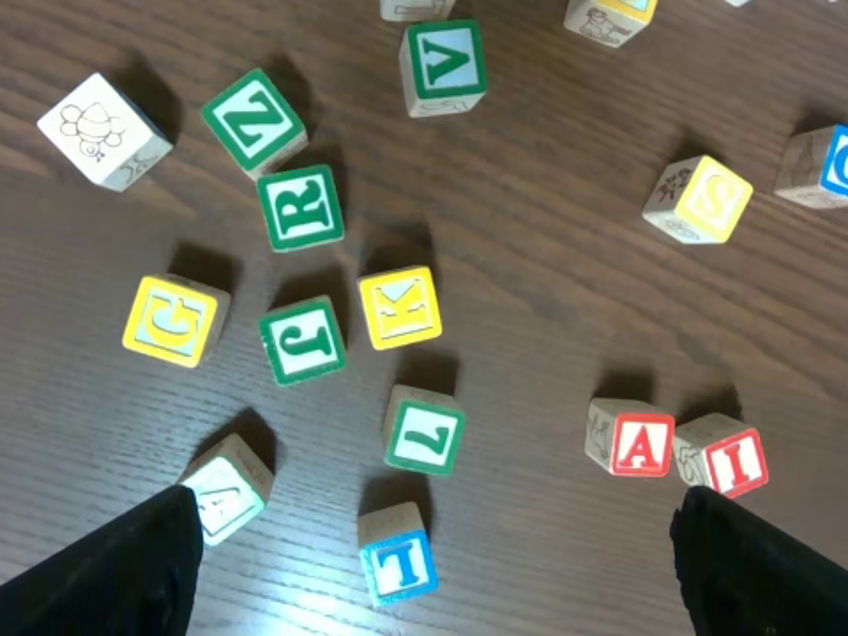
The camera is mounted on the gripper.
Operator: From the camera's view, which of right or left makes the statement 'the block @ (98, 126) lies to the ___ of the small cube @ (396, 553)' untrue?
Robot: Right.
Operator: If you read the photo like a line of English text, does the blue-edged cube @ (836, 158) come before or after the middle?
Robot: After.
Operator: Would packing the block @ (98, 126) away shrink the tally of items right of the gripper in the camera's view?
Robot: No.
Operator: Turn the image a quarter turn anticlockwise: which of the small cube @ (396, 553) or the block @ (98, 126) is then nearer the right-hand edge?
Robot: The small cube.
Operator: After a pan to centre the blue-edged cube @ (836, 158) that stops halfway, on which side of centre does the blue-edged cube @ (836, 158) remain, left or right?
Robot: Right.
